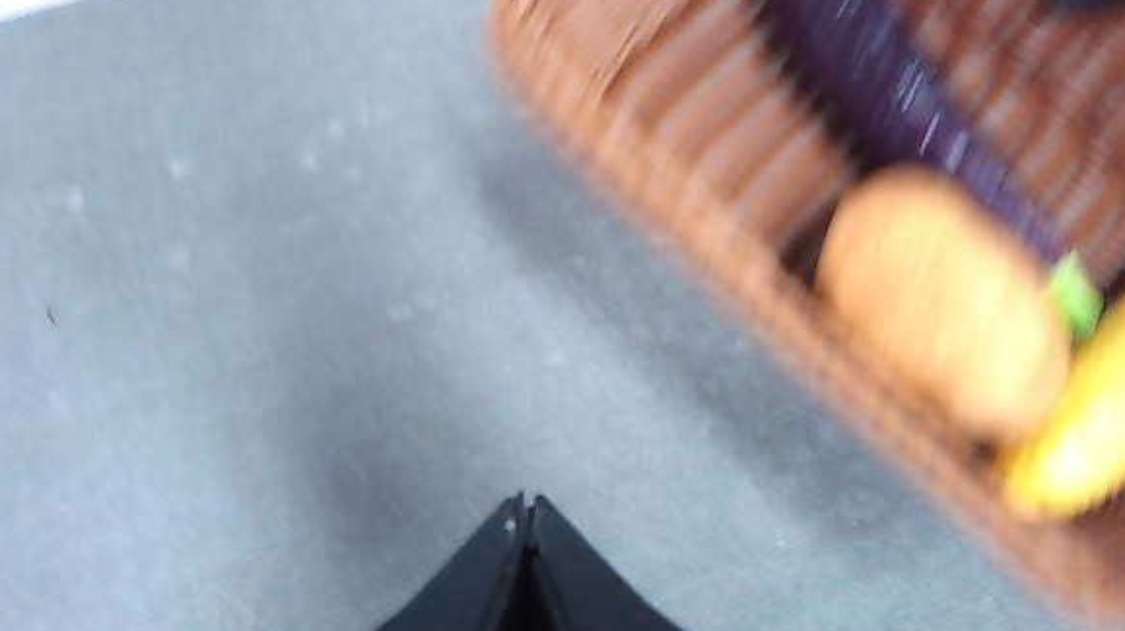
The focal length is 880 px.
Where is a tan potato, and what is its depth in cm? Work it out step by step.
Location: (931, 282)
Edge pixels: (890, 367), (1011, 236)
Span in pixels = √((1011 − 890)² + (367 − 236)²) = 178 px
True span ≈ 6.6 cm
Depth = focal length × true span / span in pixels = 880 × 6.6 / 178 = 32.6 cm
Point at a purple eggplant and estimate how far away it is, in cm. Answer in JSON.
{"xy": [853, 53], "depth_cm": 37.7}
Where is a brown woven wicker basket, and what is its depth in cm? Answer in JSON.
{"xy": [690, 146], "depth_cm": 41.1}
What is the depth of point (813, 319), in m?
0.331
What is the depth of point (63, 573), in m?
0.432
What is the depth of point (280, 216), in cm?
55.6
